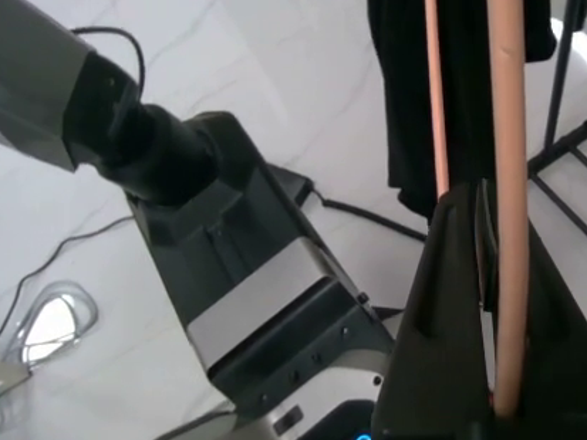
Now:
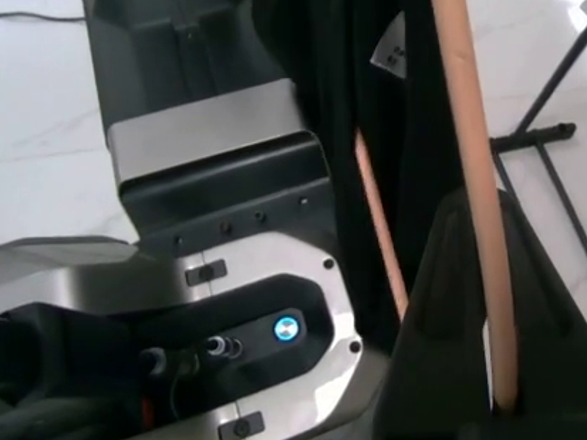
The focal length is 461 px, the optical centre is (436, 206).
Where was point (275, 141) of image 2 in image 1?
[306, 292]
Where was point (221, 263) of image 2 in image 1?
[296, 408]
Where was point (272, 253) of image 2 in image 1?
[331, 386]
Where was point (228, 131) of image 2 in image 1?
[268, 299]
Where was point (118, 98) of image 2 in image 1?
[186, 303]
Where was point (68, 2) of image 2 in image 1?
hidden
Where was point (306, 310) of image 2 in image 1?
[374, 424]
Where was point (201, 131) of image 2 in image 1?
[249, 307]
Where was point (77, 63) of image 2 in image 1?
hidden
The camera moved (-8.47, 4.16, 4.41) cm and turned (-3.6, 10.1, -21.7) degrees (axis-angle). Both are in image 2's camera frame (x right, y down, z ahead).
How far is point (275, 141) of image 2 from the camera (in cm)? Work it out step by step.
In image 1: (306, 292)
Lens distortion: small
Without the rotation = (306, 292) rotated by (3.6, -10.1, 21.7) degrees = (196, 195)
Parallax in x = 196 - 275 = -79 px
Pixels from centre = 196 - 436 = -240 px
Depth = (focal length · move right - pixels from centre · move ahead) / parallax = (461 · (-8.47) - (-240) · 4.41) / (-79) = (-3904.67 - (-1058.4)) / (-79) = -2846.27 / (-79) = 36.0 cm
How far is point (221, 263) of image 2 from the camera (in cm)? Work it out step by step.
In image 1: (296, 408)
Lens distortion: small
Without the rotation = (296, 408) rotated by (3.6, -10.1, 21.7) degrees = (141, 305)
Parallax in x = 141 - 221 = -80 px
Pixels from centre = 141 - 436 = -295 px
Depth = (focal length · move right - pixels from centre · move ahead) / parallax = (461 · (-8.47) - (-295) · 4.41) / (-80) = (-3904.67 - (-1300.95)) / (-80) = -2603.72 / (-80) = 32.5 cm
